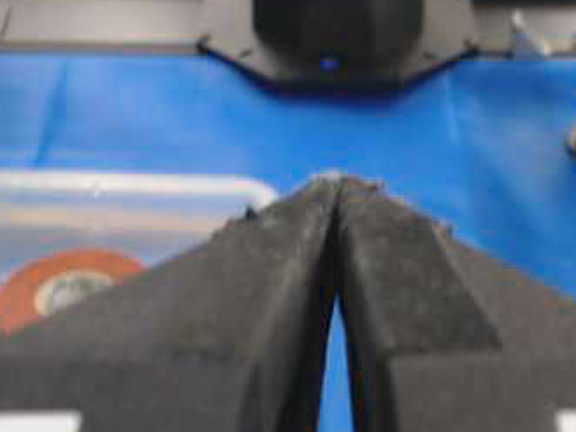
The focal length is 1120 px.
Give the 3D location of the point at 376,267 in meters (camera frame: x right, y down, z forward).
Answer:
(0.009, 0.005, 0.118)

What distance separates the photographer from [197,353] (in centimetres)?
9.3

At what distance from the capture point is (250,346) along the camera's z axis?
0.318ft

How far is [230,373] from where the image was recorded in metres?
0.092

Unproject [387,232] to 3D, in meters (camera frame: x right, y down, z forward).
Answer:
(0.012, 0.002, 0.132)

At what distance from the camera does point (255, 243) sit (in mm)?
127

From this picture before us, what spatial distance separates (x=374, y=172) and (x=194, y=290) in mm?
540

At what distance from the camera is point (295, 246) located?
0.127 meters

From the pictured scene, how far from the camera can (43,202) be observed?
54.8cm

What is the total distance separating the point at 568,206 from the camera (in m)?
0.611

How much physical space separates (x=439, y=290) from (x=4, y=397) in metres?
0.043

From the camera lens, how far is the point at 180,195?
1.766ft

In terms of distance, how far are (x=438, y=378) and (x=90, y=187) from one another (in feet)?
1.525

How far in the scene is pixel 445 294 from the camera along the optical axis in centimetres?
10.8

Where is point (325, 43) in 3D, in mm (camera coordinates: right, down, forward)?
(25, -114, 732)
